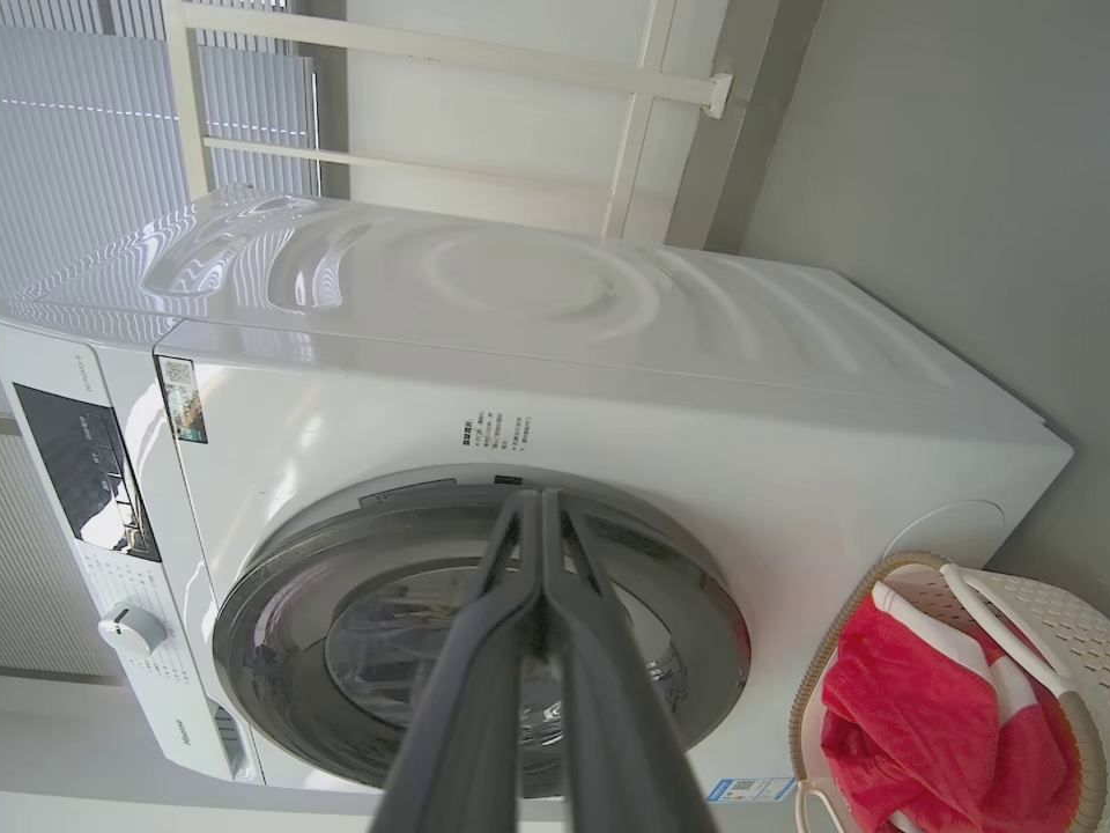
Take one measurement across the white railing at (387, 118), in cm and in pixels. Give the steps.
Actual size ≈ 87.4 cm
Edge pixels: (179, 118), (648, 118)
Apparent size = 648 − 179 = 469 px
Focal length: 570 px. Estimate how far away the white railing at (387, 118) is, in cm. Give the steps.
Distance = focal length × actual size ÷ apparent size = 570 × 87.4 ÷ 469 = 106.2 cm
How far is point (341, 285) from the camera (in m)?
0.50
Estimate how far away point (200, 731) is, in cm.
61.1
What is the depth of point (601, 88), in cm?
111.6
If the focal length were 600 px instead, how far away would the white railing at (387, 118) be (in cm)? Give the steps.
Distance = focal length × actual size ÷ apparent size = 600 × 87.4 ÷ 469 = 111.8 cm
